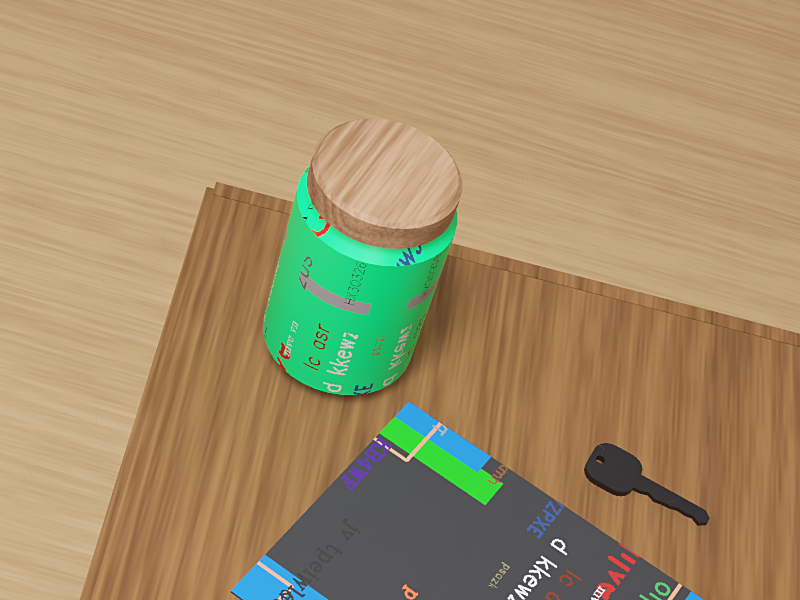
point-to-point distance the jar at (362, 256)–the key at (628, 478): 16cm.
the jar at (362, 256) distance from viewpoint: 71cm.
the spot at pixel (315, 240) → the spot at pixel (43, 359) length: 48cm.
viewer distance to the spot at pixel (315, 240): 71cm.
sensor-to-key at (628, 478) distance: 77cm.
camera depth of the spot at pixel (293, 335): 75cm.
estimated depth of the spot at pixel (93, 16): 137cm.
sensor-to-spot at pixel (787, 279) distance: 134cm.
